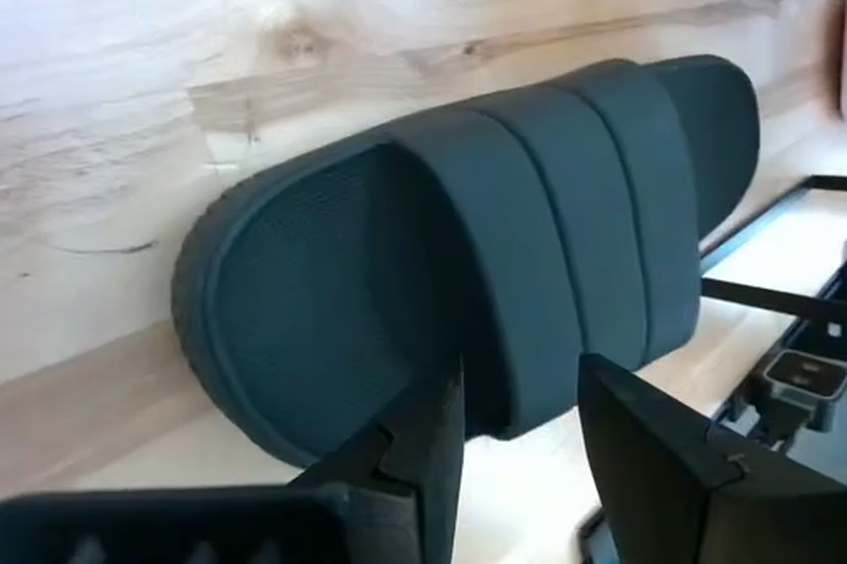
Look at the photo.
Sighting down the gripper, is the ribbed strap at (602, 225) within 0.049 meters of that line?
Answer:
yes
Let me know the depth of the ribbed strap at (602, 225).
Answer:
0.133 meters
